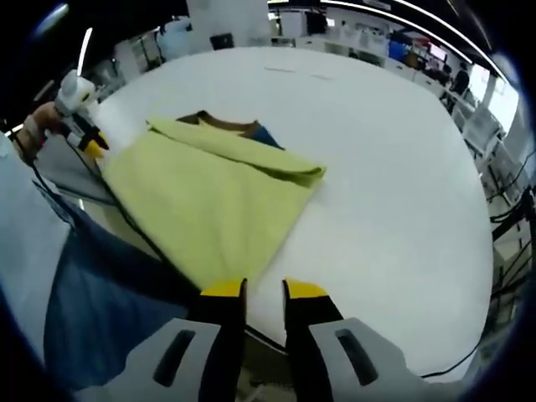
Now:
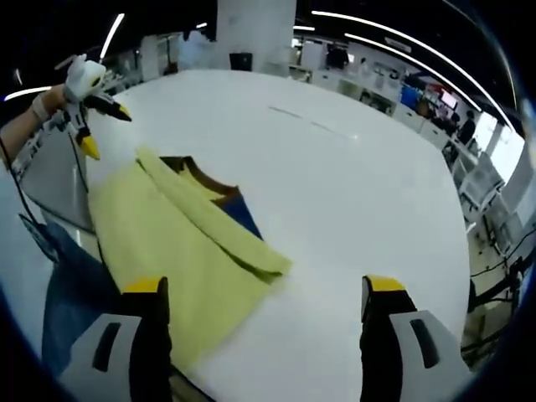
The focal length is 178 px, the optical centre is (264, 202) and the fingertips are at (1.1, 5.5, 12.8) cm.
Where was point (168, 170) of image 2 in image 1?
[186, 125]
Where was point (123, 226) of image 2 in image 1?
[149, 180]
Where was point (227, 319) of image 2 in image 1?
[276, 228]
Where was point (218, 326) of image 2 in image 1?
[268, 240]
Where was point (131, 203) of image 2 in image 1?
[154, 160]
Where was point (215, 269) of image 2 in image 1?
[253, 187]
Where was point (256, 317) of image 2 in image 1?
[304, 219]
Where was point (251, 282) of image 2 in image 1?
[292, 189]
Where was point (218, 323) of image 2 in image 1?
[268, 238]
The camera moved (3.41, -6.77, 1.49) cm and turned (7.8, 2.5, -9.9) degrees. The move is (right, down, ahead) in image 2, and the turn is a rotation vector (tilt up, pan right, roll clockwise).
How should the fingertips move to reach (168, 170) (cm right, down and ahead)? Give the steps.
Same point in image 1: (186, 125)
Lens distortion: too large to triangulate
Estimated depth ≈ 27.6 cm
Right of the camera ≈ -16.7 cm
Down from the camera ≈ -5.5 cm
From the fingertips = (right, down, depth) − fingertips = (-16.7, -5.5, 27.6) − (1.1, 5.5, 12.8) = (-17.8, -11.0, 14.8) cm
Between the fingers? no
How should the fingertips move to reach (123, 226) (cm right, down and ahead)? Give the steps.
Same point in image 1: (149, 180)
Lens distortion: too large to triangulate
Estimated depth ≈ 19.6 cm
Right of the camera ≈ -20.4 cm
Down from the camera ≈ 3.5 cm
From the fingertips = (right, down, depth) − fingertips = (-20.4, 3.5, 19.6) − (1.1, 5.5, 12.8) = (-21.5, -2.0, 6.8) cm
Between the fingers? no
